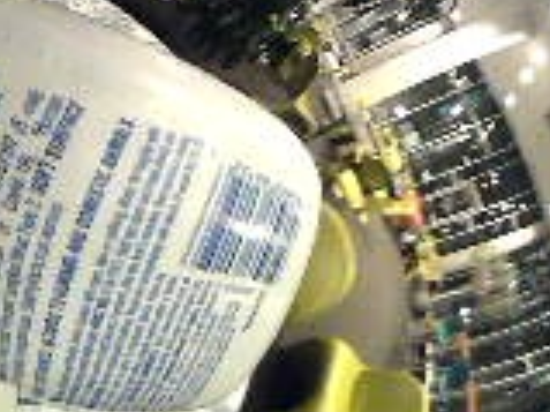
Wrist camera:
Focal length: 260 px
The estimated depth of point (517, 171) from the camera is 3645 millimeters.
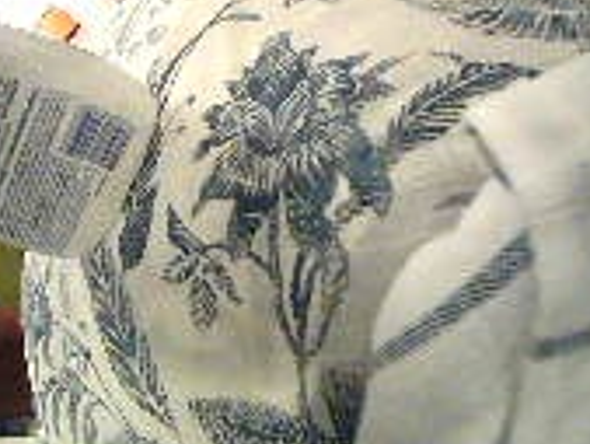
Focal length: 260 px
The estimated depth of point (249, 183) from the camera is 84 millimeters.
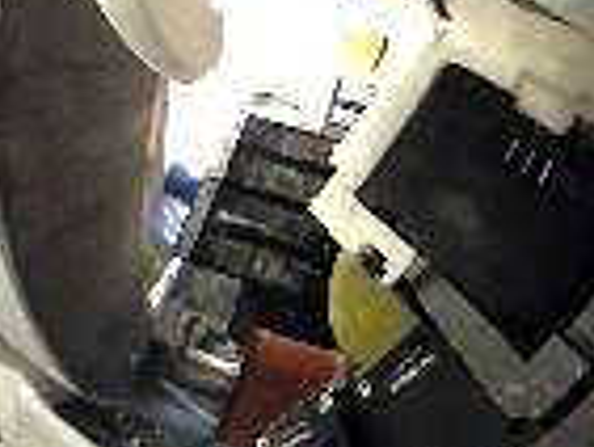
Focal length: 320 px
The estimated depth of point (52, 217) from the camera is 1813 millimeters.
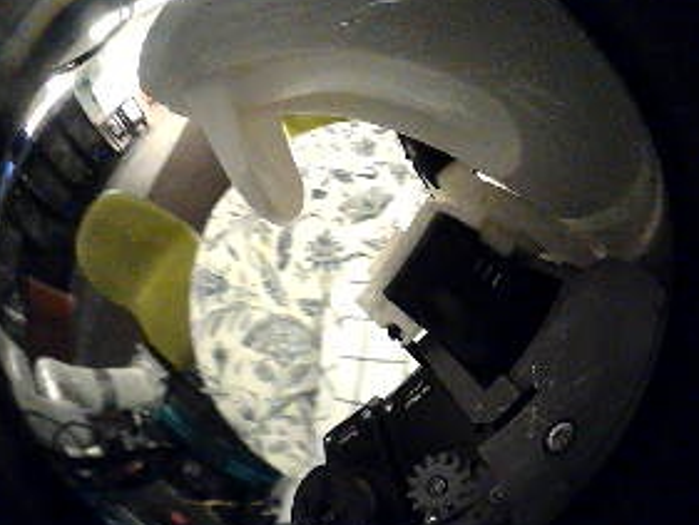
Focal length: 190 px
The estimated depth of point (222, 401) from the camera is 231 millimeters.
